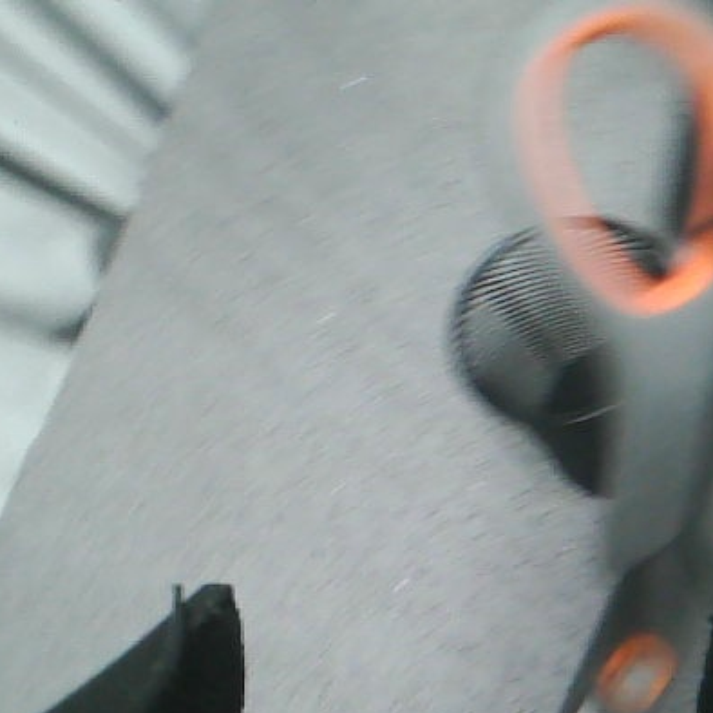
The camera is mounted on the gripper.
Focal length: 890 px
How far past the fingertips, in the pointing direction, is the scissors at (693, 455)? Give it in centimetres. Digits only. 3.6
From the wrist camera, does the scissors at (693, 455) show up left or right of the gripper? right
